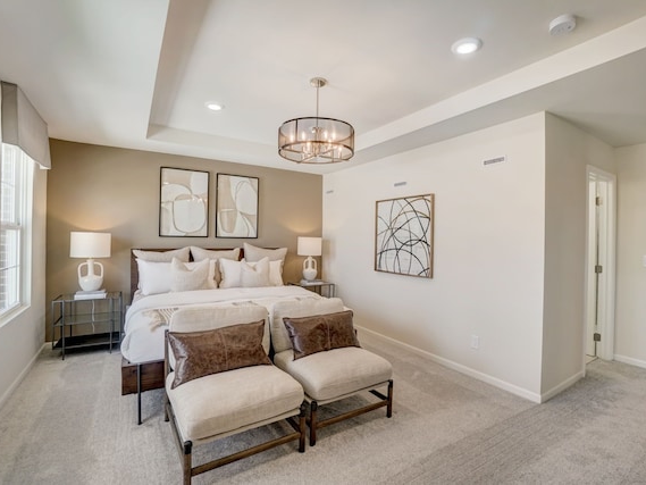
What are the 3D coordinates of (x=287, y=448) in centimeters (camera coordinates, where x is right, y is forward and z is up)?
(-23, 217, -133)

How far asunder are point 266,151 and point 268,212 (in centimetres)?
104

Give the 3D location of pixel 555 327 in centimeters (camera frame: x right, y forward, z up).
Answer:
(210, 296, -77)

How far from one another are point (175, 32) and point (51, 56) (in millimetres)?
840

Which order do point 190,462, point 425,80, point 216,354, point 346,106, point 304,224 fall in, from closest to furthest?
point 190,462 → point 216,354 → point 425,80 → point 346,106 → point 304,224

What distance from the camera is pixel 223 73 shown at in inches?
106

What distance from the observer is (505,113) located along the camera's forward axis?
286 centimetres

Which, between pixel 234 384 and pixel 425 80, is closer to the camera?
pixel 234 384

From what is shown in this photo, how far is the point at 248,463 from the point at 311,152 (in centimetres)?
216

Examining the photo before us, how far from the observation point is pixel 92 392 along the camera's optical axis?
2.90m

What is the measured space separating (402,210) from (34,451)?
3867mm

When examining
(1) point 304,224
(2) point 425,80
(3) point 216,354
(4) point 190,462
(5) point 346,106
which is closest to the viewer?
(4) point 190,462

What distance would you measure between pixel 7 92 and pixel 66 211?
1.81 metres

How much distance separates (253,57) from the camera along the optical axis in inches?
96.8

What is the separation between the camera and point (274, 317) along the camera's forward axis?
106 inches

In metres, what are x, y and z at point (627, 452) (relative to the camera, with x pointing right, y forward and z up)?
(2.00, 2.15, -1.38)

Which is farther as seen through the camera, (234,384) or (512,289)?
(512,289)

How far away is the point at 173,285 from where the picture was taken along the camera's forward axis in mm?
3944

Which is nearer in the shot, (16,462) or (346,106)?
(16,462)

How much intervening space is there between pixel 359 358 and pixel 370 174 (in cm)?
294

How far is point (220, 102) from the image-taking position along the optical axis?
3272mm

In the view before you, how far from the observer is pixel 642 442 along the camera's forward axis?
2252 mm

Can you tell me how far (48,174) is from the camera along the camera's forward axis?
4.00 metres
